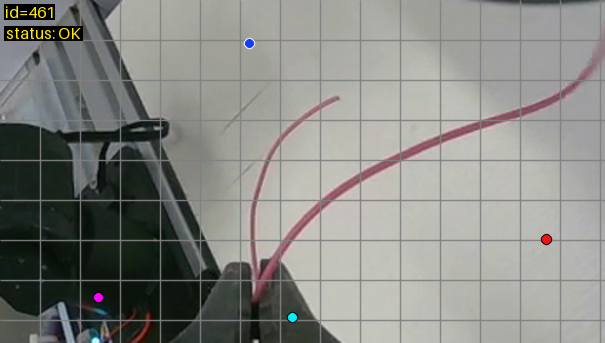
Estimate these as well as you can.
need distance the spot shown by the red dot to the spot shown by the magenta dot 253 millimetres
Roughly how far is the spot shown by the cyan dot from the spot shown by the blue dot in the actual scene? 390 millimetres
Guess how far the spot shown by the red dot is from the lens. 313 millimetres
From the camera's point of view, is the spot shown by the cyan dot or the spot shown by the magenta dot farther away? the spot shown by the magenta dot
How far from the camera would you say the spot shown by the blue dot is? 481 millimetres
